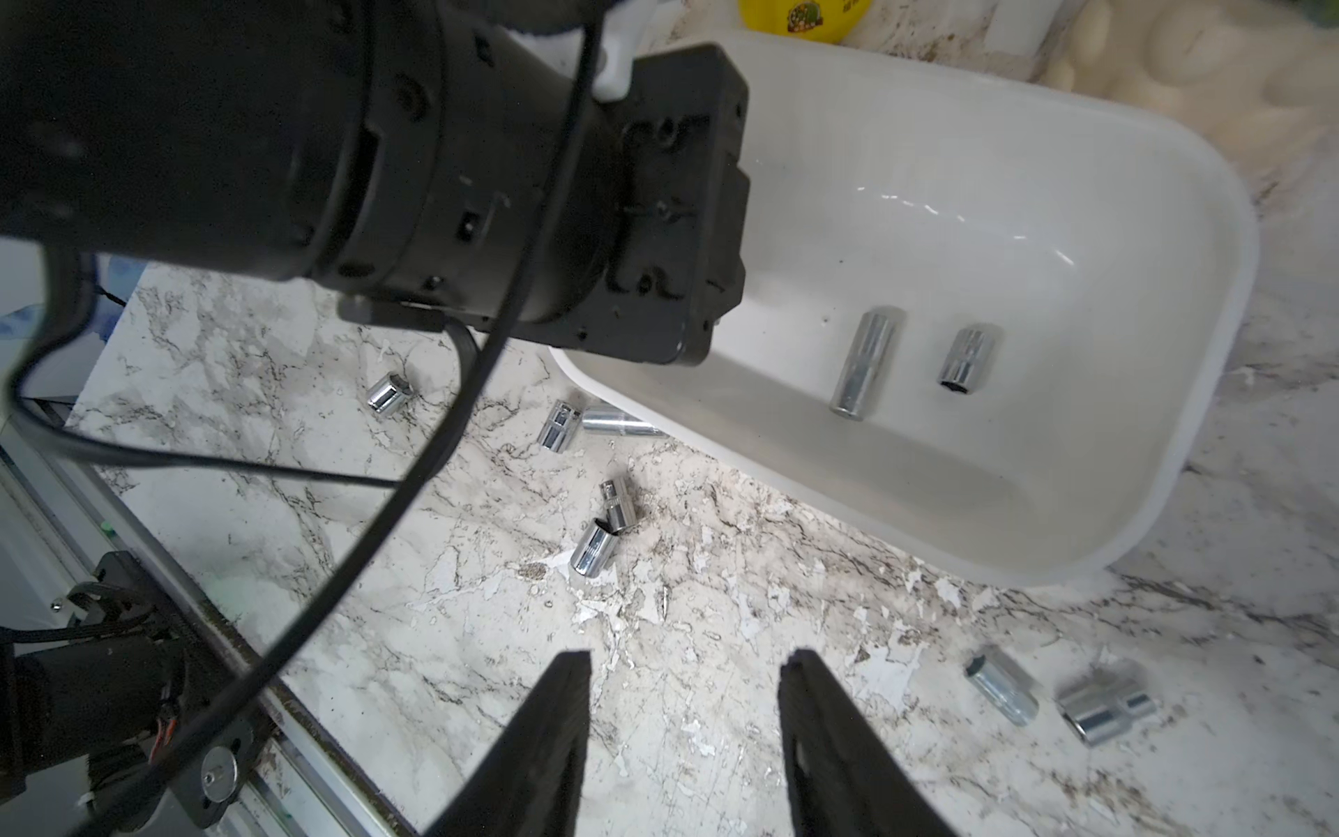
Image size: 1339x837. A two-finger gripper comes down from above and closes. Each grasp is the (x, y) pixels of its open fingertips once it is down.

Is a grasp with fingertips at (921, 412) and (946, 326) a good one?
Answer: No

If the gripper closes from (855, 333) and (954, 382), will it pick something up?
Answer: No

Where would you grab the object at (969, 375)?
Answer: [[912, 347], [1015, 386]]

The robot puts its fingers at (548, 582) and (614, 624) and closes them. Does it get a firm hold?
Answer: No

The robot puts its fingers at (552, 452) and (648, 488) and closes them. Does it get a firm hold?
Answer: No

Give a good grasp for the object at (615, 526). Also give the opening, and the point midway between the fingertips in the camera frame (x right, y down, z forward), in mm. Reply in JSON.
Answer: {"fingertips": [[580, 509], [646, 550]], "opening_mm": 44, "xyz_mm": [-32, 58, 257]}

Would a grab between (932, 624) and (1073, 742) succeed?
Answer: No

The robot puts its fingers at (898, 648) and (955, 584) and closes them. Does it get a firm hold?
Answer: No

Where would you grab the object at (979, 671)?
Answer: [[968, 717], [1024, 651]]

